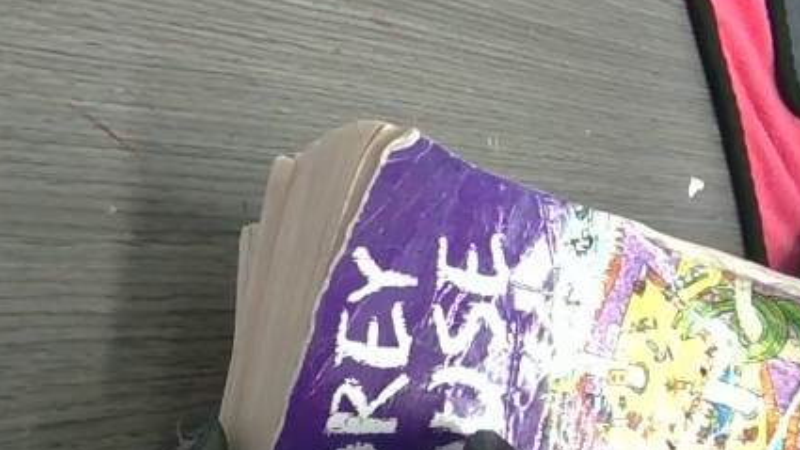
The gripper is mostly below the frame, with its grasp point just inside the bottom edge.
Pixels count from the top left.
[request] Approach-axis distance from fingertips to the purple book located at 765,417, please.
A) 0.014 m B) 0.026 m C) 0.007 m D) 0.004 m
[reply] B) 0.026 m
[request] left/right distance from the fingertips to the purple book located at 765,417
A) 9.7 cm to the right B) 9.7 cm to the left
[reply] A) 9.7 cm to the right
